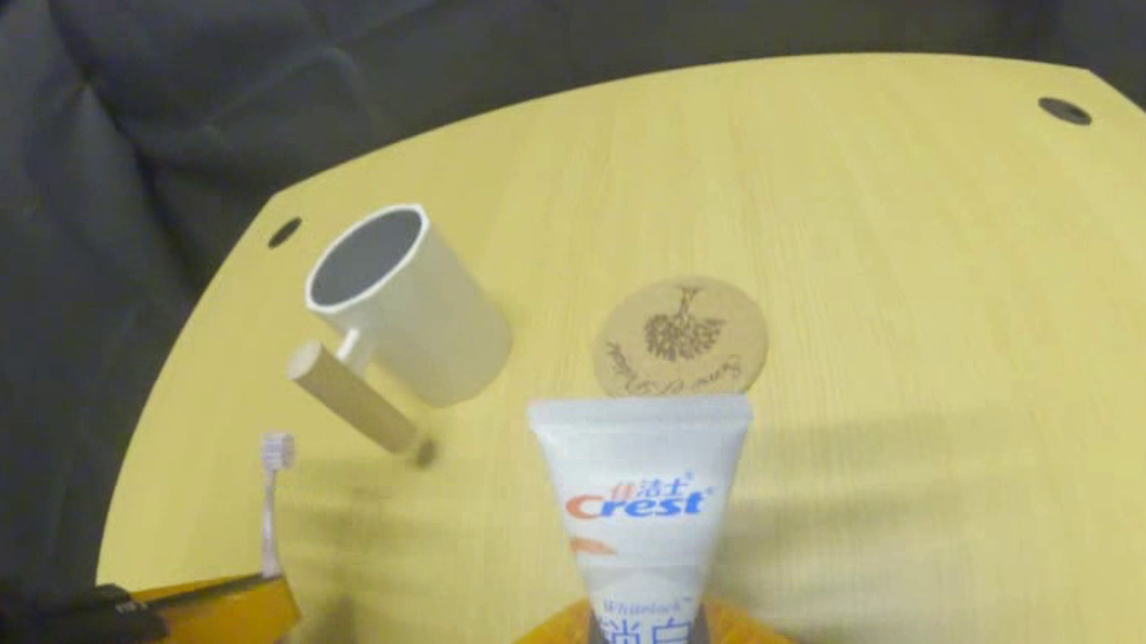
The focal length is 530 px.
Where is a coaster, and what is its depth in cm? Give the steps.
Location: (682, 340)
Edges: (600, 336), (766, 336)
Size in the image = 766 - 600 = 166 px
True size ≈ 9.0 cm
Distance from the camera = focal length · true size / size in the image = 530 · 9.0 / 166 = 28.7 cm
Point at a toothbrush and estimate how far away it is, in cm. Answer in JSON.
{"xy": [280, 447], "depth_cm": 17.0}
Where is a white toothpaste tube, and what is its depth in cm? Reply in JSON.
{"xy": [638, 452], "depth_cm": 9.4}
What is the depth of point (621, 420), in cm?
9.4
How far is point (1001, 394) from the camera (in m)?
0.216
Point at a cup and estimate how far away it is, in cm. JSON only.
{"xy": [397, 295], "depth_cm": 21.6}
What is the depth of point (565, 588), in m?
0.220
